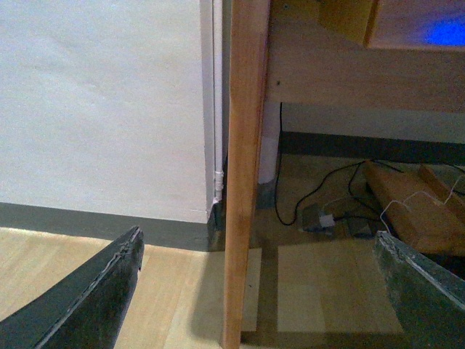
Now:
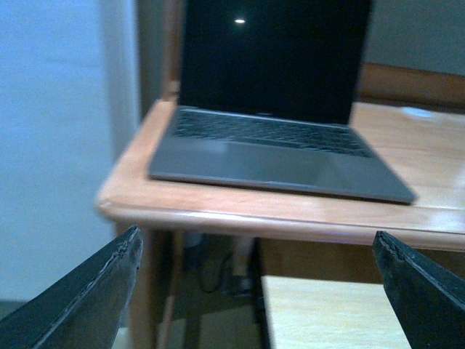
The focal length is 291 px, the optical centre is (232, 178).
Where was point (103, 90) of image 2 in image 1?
[198, 20]
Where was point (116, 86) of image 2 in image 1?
[208, 19]
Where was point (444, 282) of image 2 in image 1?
on the gripper
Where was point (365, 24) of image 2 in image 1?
out of view
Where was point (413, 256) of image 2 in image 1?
on the gripper
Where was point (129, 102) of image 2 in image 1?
[216, 39]
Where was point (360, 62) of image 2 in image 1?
out of view
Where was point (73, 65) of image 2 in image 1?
out of view
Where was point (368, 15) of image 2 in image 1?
out of view
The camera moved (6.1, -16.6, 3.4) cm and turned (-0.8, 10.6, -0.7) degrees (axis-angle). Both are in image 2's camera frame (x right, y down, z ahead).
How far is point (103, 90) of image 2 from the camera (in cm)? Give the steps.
Same point in image 1: (198, 20)
Lens distortion: small
Corrected for the turn = (198, 20) rotated by (0.8, -10.6, 0.7) degrees = (143, 8)
Parallax in y = 8 - 90 = -82 px
Pixels from centre = 8 - 178 = -170 px
Depth = (focal length * move down - pixels from centre * move ahead) / parallax = (291 * (-16.6) - (-170) * 3.4) / (-82) = (-4830.6 - (-578)) / (-82) = -4252.6 / (-82) = 51.9 cm
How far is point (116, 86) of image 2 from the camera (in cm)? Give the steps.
Same point in image 1: (208, 19)
Lens distortion: small
Corrected for the turn = (208, 19) rotated by (0.8, -10.6, 0.7) degrees = (154, 8)
Parallax in y = 8 - 86 = -78 px
Pixels from centre = 8 - 178 = -170 px
Depth = (focal length * move down - pixels from centre * move ahead) / parallax = (291 * (-16.6) - (-170) * 3.4) / (-78) = (-4830.6 - (-578)) / (-78) = -4252.6 / (-78) = 54.5 cm
